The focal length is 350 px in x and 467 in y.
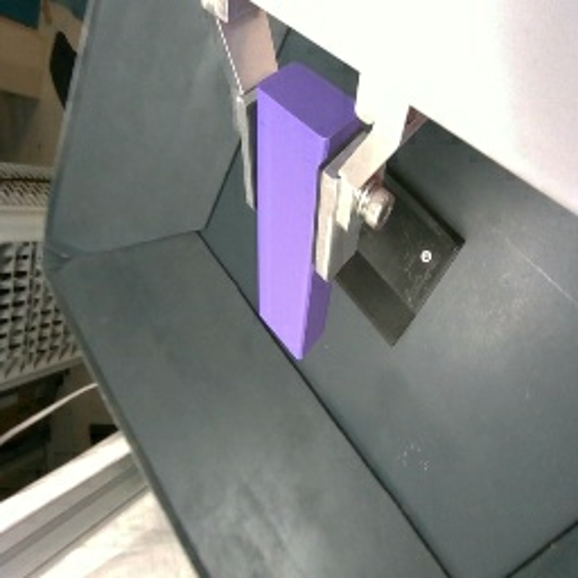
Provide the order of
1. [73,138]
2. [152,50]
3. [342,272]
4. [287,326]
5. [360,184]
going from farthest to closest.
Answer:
[73,138], [152,50], [342,272], [287,326], [360,184]

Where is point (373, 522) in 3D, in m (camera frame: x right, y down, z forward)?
(0.107, 0.207, 0.412)

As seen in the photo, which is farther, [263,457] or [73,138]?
[73,138]

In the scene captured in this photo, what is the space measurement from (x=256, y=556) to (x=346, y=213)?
0.39 m

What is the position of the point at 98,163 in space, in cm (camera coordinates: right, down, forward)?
(-25.7, -13.1, 48.8)

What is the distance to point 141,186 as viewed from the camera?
1.664ft

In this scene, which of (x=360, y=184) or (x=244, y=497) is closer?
(x=360, y=184)

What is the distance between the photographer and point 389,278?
40.1 centimetres

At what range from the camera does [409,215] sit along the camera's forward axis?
1.252 ft

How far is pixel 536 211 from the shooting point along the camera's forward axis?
329mm

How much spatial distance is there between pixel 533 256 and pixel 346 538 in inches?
11.90

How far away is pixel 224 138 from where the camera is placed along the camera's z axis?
48.8 centimetres

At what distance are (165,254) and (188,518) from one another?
0.930 feet

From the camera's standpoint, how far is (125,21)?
1.378 ft

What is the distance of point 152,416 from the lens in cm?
45.9

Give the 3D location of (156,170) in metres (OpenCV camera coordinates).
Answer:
(-0.178, -0.126, 0.499)

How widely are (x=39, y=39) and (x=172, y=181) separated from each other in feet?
9.39

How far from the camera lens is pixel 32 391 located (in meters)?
2.53

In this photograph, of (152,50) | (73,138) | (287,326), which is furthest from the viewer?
(73,138)

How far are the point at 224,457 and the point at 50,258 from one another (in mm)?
369

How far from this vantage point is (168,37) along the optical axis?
0.43 m

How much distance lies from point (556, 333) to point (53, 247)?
2.117ft

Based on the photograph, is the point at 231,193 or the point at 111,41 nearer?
the point at 111,41
